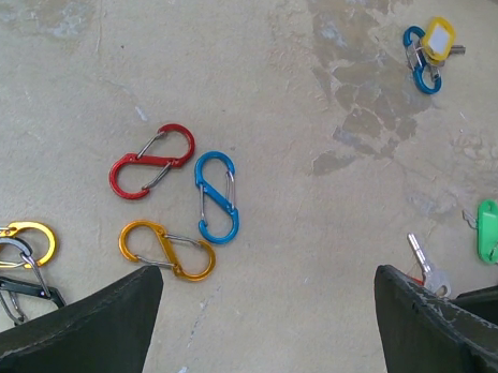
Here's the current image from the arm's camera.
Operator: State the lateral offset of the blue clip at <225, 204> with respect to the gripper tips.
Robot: 1.1 in to the left
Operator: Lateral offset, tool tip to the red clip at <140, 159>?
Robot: 2.7 in to the left
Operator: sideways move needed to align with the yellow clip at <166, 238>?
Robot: 2.2 in to the left
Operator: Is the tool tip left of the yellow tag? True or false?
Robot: true
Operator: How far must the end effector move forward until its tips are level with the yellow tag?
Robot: 8.4 in
